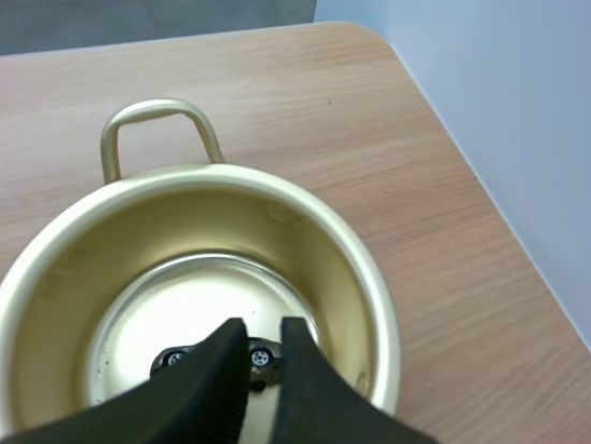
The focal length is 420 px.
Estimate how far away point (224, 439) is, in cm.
8.8
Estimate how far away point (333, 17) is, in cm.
46.9
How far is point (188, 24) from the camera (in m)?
1.374
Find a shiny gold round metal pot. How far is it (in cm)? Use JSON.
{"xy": [174, 251], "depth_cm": 23.0}
